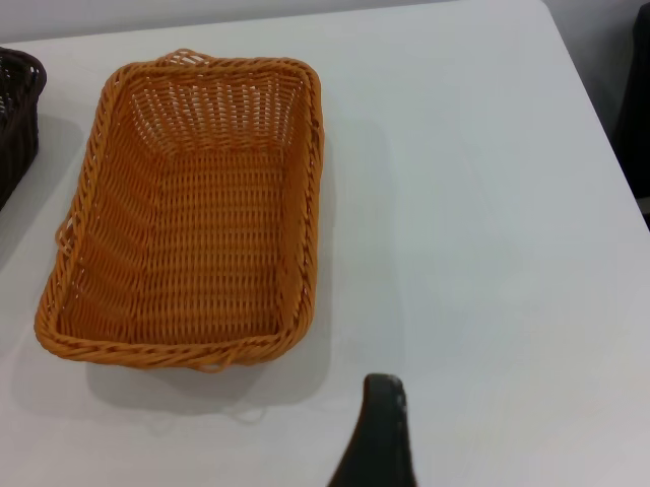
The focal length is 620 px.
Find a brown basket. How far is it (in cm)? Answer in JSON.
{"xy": [188, 209], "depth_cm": 57.9}
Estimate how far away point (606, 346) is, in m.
0.489
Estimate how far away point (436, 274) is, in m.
0.531
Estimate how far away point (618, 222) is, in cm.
55.2
